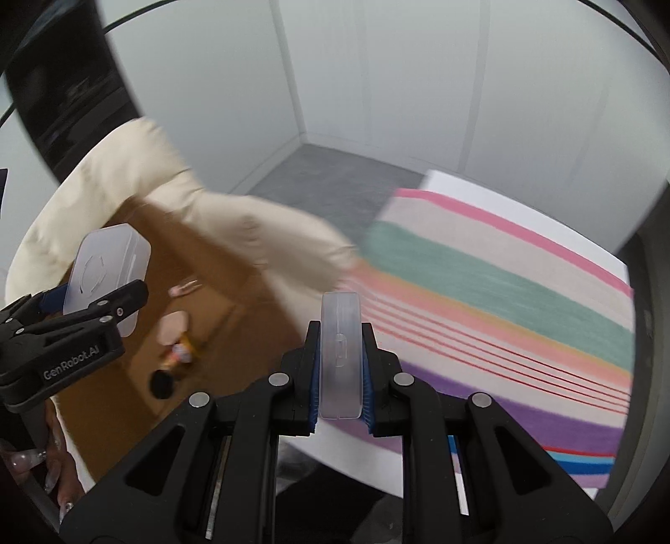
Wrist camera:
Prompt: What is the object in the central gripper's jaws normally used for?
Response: Holding or storing small items

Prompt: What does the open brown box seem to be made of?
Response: It seems to be made of cardboard.

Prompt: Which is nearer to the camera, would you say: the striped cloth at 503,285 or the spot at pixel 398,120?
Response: The striped cloth at 503,285

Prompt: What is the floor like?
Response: Plain and grey

